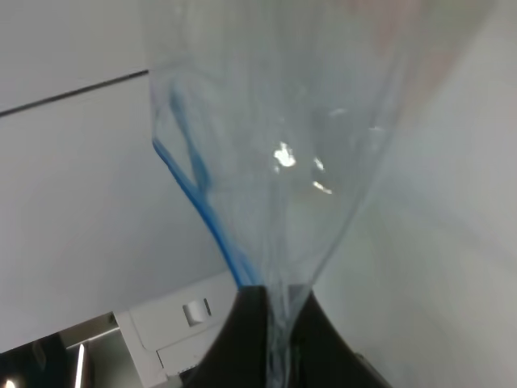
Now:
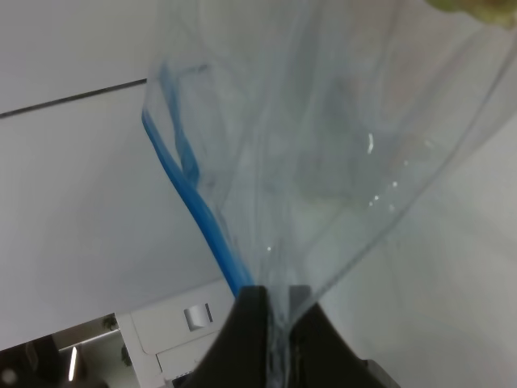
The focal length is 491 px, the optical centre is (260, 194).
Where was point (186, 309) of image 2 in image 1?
[184, 305]
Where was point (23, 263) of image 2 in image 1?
[10, 268]
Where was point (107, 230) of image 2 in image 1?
[93, 232]
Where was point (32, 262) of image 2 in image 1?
[19, 266]
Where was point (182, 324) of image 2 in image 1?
[181, 320]
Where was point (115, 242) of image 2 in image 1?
[103, 243]
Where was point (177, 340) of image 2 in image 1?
[177, 336]
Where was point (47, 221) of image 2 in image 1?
[31, 224]
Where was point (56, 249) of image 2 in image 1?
[42, 252]
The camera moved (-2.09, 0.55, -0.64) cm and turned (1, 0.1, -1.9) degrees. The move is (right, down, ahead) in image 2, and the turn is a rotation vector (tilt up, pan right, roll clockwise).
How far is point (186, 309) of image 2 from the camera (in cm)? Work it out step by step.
Match in image 1: (184, 305)
Lens distortion: small
With the camera's turn undone = (184, 305) rotated by (-1, -0.1, 1.9) degrees = (179, 311)
Disparity in x = 179 − 186 = -7 px, too small to triangulate
Depth by eye ≈ 168.9 cm
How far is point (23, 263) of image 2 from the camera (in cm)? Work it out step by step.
Match in image 1: (10, 268)
Lens distortion: small
With the camera's turn undone = (10, 268) rotated by (-1, -0.1, 1.9) degrees = (6, 268)
Disparity in x = 6 − 23 = -17 px
Pixels from centre = 6 − 260 = -254 px
Depth = (focal length × move right − pixels from centre × move ahead) ÷ disparity = (491 × (-2.09) − (-254) × (-0.64)) ÷ (-17) = (-1026.19 − 162.56) ÷ (-17) = -1188.75 ÷ (-17) = 69.9 cm
